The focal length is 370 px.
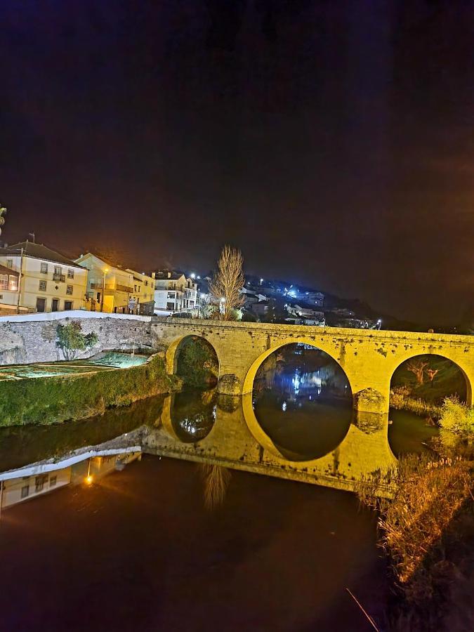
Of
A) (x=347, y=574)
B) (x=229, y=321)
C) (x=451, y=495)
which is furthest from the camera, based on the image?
(x=229, y=321)

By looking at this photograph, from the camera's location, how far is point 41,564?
911 centimetres

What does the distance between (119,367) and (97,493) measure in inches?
539

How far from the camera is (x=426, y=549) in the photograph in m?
9.34

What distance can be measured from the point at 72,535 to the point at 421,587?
9.00 meters

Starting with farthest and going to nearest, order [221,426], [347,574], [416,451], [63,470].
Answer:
[221,426], [416,451], [63,470], [347,574]

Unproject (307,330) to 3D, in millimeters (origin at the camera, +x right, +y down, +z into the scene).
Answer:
(5396, 1106, 28391)

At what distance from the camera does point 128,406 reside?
80.6 feet

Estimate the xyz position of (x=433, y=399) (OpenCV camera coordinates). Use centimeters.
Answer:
(1582, 675, 2973)

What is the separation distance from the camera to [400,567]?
942cm

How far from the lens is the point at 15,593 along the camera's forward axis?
8086 mm

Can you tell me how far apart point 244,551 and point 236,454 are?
27.1 feet

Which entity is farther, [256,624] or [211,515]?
[211,515]

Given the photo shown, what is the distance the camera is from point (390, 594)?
856cm

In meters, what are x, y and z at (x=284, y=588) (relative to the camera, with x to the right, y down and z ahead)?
(1.12, 6.49, 8.80)

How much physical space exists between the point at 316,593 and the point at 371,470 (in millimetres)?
9461

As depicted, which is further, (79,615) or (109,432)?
(109,432)

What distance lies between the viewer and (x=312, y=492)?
47.6 ft

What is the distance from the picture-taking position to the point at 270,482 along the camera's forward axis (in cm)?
1530

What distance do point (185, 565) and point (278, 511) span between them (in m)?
4.28

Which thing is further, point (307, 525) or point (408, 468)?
point (408, 468)

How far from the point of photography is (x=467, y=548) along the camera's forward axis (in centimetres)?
905

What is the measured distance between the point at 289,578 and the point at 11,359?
73.9 feet
